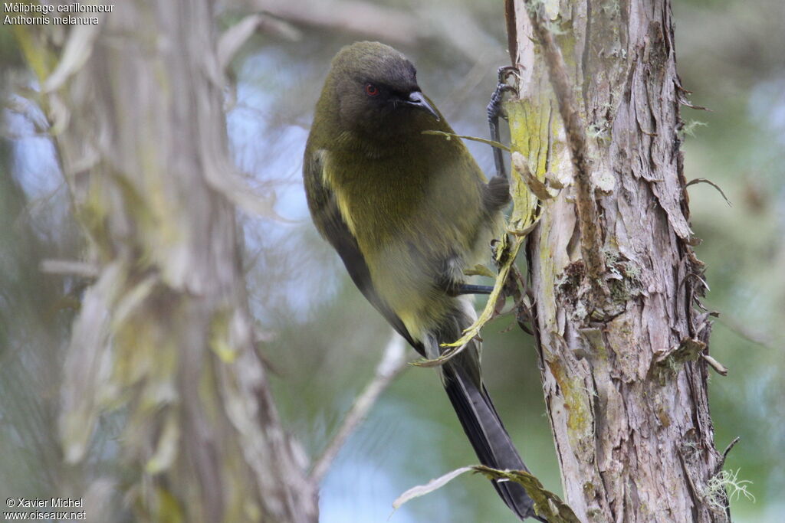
1. If you measured from the camera, would the bare twig at (363, 404) or the surface at (418, 304) be closer?
It looks like the bare twig at (363, 404) is nearer.
2. Range to the surface at (579, 272)?
Its depth is about 18.5 inches.
3. Could you work out the distance between the surface at (418, 304) and the bare twig at (363, 404)?
Around 7.7 inches.
4. Find the distance between the surface at (146, 303) and the camera.
Around 16.1 inches.
5. Find the depth of the surface at (418, 181).
Depth: 25.0 inches.
6. Give an estimate of the distance between the surface at (146, 303) and the surface at (418, 181).
My estimate is 10.0 inches.
